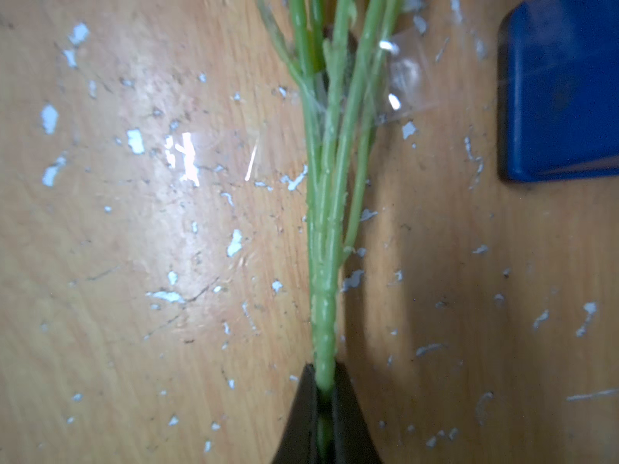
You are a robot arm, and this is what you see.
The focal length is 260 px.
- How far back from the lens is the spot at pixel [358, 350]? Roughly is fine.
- 113 mm
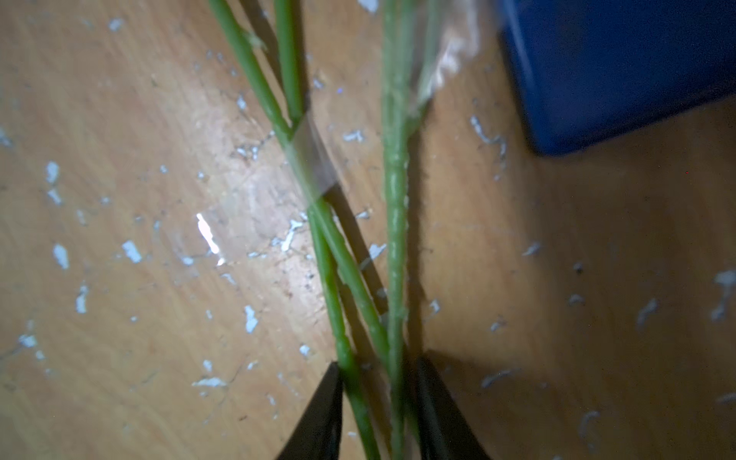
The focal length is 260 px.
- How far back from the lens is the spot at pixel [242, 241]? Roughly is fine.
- 93 mm
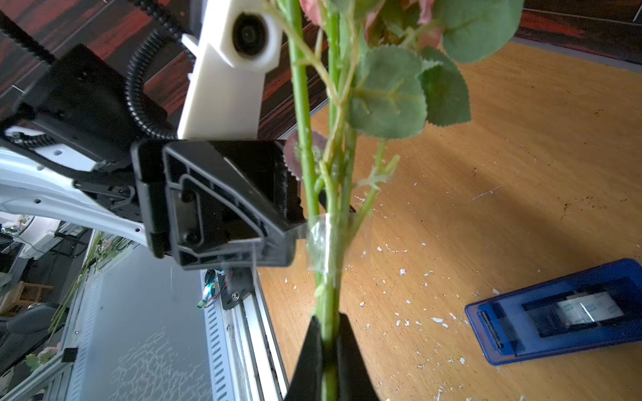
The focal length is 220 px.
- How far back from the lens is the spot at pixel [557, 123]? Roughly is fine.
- 359 mm
